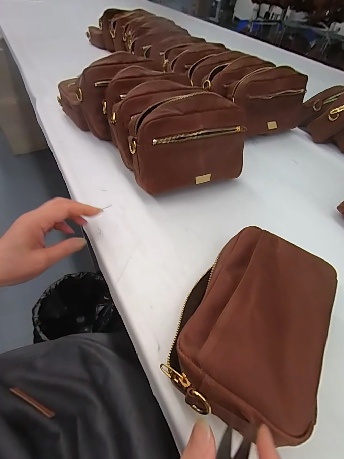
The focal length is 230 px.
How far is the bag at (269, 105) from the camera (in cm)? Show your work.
Endpoints: (230, 95), (304, 95)
Actual size ~ 16.7 cm
Size in the image = 304 - 230 = 74 px
Distance from the camera = focal length * actual size / size in the image = 230 * 16.7 / 74 = 51.9 cm
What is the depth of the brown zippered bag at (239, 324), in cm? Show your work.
Endpoints: (295, 245), (227, 425)
Actual size ~ 19.9 cm
Size in the image = sqrt((295 - 227)**2 + (425 - 245)**2) = 192 px
Distance from the camera = focal length * actual size / size in the image = 230 * 19.9 / 192 = 23.8 cm
